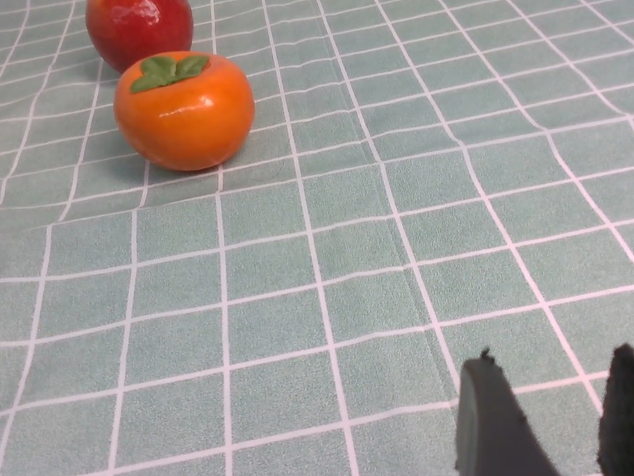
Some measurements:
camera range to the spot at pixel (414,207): 341mm
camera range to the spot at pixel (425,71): 452mm
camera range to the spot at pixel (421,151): 379mm
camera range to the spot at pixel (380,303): 293mm
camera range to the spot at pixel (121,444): 257mm
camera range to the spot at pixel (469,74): 438mm
